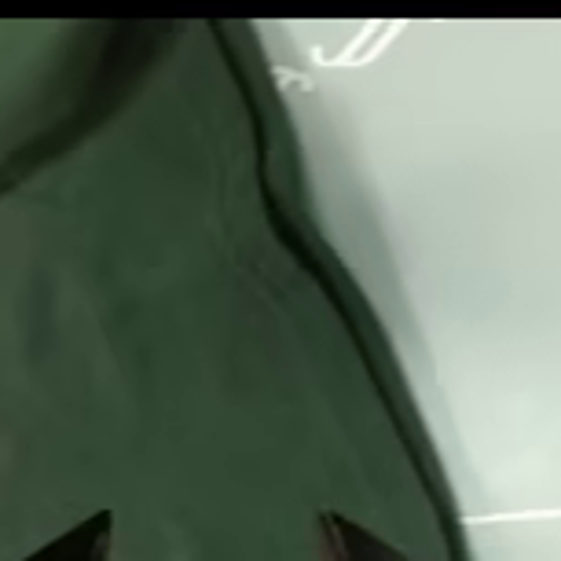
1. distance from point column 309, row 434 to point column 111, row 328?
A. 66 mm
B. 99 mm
A.
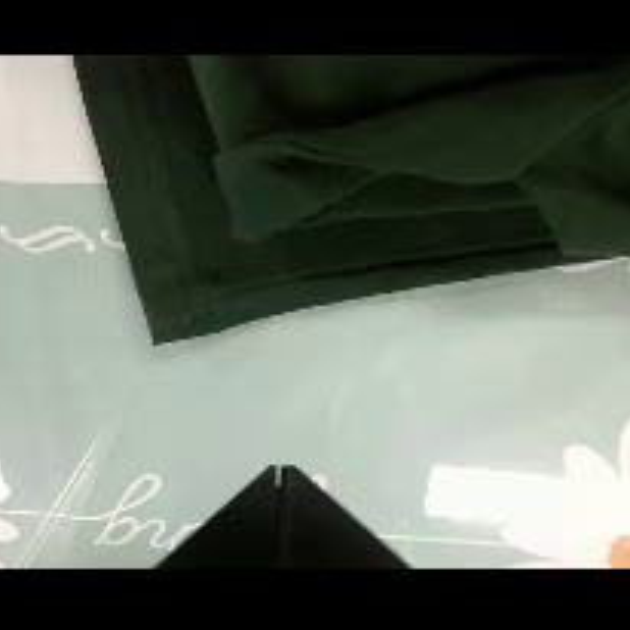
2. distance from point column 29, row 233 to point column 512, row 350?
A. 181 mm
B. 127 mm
A.
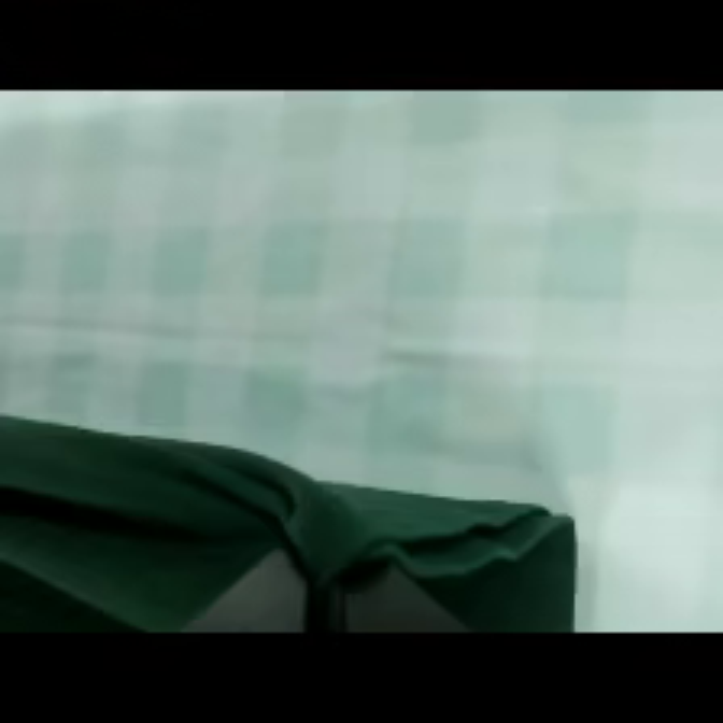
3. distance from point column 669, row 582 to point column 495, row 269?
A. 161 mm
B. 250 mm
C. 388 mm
A.
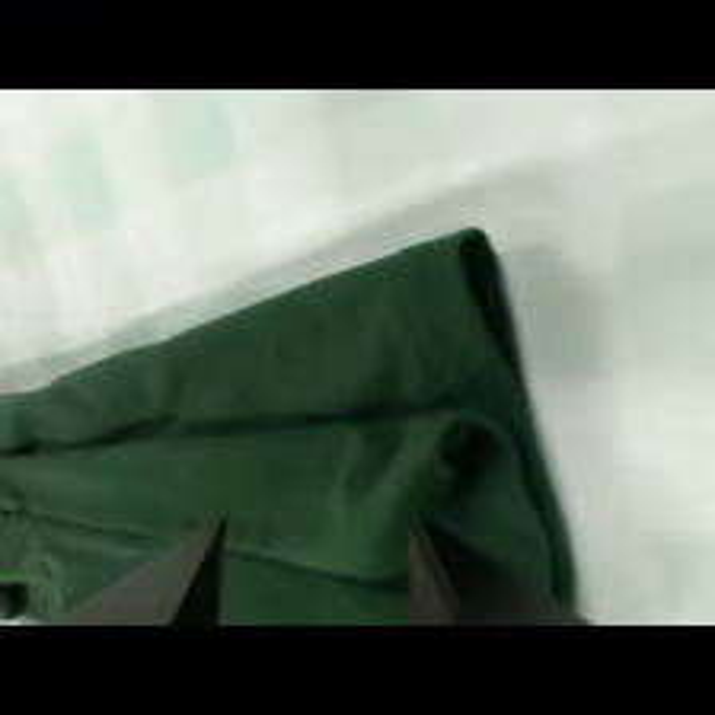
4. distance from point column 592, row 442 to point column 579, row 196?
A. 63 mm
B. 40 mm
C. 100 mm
A.
